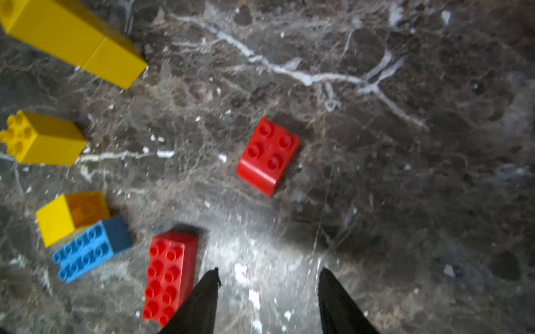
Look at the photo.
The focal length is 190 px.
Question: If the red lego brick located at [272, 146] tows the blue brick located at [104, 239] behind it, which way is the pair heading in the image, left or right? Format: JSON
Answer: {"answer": "right"}

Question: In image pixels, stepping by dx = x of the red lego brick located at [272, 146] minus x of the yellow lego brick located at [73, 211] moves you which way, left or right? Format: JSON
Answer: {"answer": "right"}

